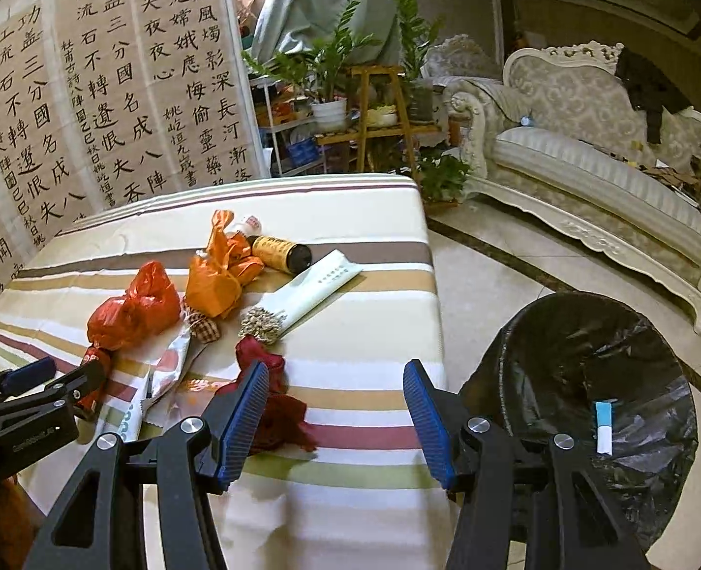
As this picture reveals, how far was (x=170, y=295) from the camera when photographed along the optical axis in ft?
0.631

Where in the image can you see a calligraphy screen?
(66,97)

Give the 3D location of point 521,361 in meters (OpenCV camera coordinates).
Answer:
(0.163, 0.072, 0.250)

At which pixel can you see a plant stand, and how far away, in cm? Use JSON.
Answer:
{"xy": [376, 107], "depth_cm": 110.7}

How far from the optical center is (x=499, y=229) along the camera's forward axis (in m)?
1.375

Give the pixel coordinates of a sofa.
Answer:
(607, 171)

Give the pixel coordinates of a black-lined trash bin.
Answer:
[597, 392]

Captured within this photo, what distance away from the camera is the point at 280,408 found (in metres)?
0.127

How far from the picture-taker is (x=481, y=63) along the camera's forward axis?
265.5 centimetres

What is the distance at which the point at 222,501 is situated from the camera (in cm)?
10.7

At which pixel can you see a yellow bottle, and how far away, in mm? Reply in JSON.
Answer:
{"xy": [282, 252], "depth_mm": 212}

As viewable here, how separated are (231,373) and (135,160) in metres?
0.962

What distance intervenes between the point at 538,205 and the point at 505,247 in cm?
30.4

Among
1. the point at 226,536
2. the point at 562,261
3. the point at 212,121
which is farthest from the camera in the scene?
the point at 562,261

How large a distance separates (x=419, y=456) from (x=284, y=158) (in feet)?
4.840

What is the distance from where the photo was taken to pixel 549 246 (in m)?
1.248

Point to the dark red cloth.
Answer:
(272, 392)

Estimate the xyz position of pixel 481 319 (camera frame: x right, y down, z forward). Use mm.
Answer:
(455, 116, 977)

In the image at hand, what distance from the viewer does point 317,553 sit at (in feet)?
0.292

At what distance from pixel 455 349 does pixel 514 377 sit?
69.1 cm

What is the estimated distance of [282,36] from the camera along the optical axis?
0.958m

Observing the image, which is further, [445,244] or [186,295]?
[445,244]

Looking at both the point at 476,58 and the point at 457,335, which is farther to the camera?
the point at 476,58
